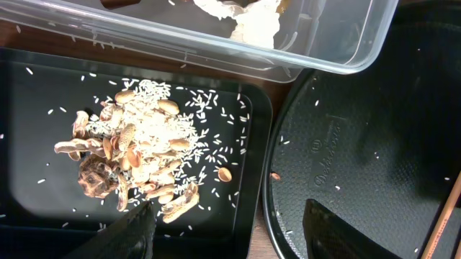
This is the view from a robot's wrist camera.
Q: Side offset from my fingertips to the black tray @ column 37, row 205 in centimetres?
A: left 19.5 cm
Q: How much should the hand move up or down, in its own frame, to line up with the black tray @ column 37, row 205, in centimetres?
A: down 9.9 cm
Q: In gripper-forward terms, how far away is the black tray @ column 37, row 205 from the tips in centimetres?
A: 10.5 cm
